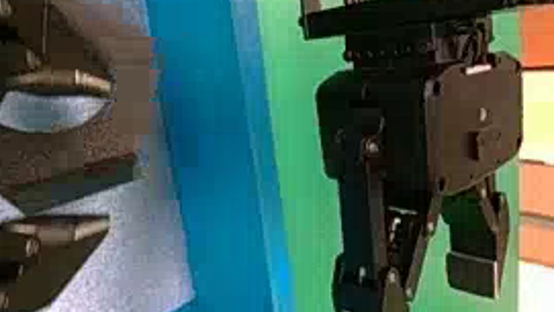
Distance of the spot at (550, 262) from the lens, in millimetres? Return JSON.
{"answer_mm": 1365}
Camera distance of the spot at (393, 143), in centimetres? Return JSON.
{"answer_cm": 16.0}
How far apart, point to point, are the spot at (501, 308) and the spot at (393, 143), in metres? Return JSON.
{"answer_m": 0.899}
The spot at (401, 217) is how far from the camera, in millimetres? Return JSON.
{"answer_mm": 175}
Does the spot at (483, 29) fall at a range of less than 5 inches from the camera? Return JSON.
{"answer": false}
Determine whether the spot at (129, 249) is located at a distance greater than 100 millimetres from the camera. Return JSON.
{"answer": true}
